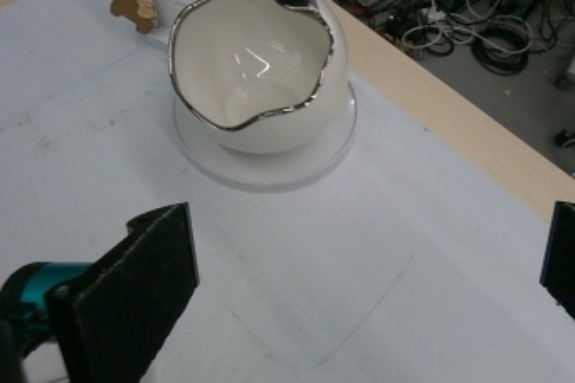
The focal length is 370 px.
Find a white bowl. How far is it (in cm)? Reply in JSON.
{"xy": [259, 69], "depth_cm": 32.9}
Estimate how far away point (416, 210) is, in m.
0.318
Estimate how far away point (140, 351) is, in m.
0.070
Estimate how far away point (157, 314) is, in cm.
7.5
